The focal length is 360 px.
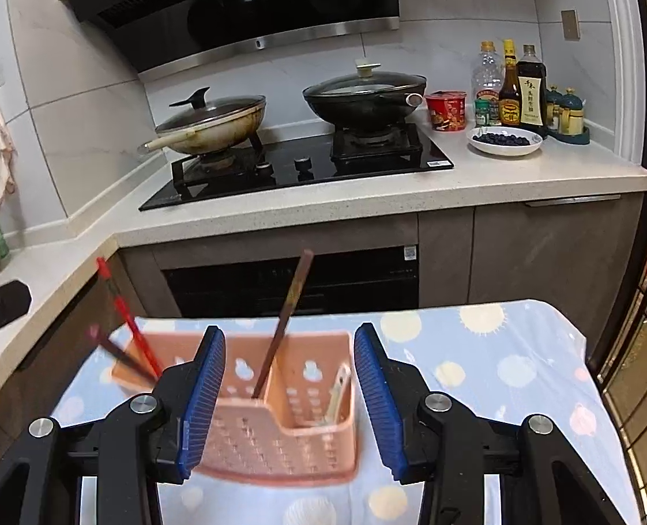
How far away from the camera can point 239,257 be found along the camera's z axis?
75.1cm

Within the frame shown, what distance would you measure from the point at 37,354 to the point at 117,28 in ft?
3.16

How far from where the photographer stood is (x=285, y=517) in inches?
10.16

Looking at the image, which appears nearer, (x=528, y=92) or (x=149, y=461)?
(x=149, y=461)

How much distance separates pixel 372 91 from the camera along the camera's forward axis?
2.338 ft

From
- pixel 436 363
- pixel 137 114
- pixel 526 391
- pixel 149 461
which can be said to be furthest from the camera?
pixel 137 114

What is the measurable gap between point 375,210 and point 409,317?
0.908 feet

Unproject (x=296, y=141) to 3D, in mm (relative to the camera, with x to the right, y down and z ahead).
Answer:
(-81, -383, 1088)

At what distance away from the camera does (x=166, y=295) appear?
2.734 feet

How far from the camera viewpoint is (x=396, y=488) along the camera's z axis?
0.27 m

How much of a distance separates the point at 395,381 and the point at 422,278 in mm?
702

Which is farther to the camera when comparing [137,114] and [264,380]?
[137,114]

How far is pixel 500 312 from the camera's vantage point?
42.6cm

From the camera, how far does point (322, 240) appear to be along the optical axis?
71.9cm

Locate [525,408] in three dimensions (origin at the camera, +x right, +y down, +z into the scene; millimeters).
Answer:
(215, 154, 309)

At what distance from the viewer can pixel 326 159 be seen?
34.24 inches

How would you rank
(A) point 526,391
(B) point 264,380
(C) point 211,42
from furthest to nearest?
(C) point 211,42 → (A) point 526,391 → (B) point 264,380

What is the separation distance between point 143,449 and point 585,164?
3.046 feet

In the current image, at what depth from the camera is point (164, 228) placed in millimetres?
711

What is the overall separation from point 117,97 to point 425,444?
48.05 inches

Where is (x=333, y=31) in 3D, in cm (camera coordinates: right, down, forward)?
(4.4, -69.9, 92.4)

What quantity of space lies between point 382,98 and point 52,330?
0.83 m

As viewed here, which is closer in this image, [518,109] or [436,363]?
[436,363]
